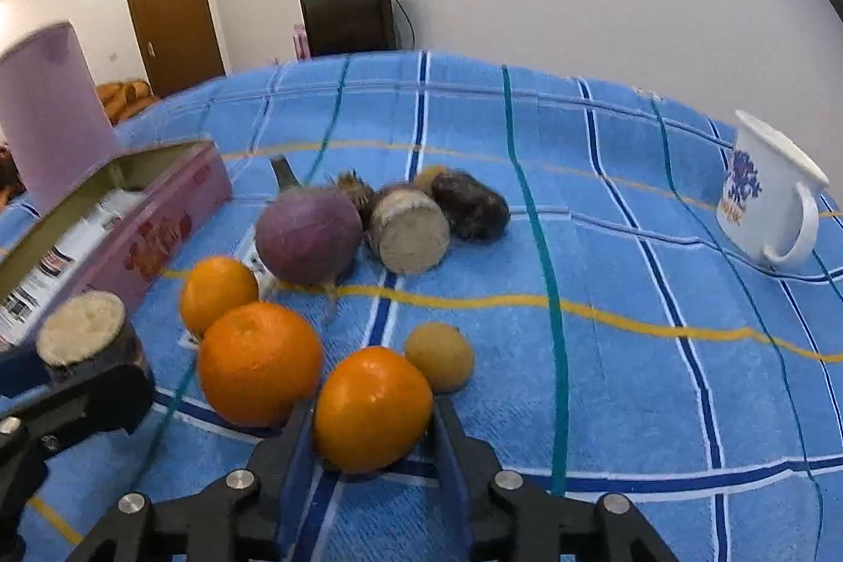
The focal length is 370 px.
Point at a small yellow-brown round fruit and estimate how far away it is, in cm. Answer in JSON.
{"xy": [434, 348], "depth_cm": 12.4}
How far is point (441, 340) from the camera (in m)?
0.125
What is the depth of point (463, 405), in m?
0.128
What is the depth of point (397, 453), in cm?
10.4
